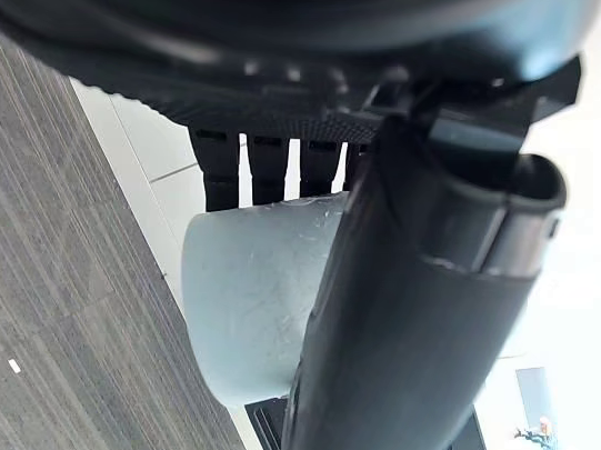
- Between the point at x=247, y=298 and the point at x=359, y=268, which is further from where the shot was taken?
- The point at x=247, y=298.
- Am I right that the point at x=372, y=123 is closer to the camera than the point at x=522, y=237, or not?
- No.
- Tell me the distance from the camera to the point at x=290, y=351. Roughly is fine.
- 10cm.
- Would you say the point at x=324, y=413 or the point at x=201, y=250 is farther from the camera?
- The point at x=201, y=250.
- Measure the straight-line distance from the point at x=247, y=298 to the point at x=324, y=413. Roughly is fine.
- 4cm.
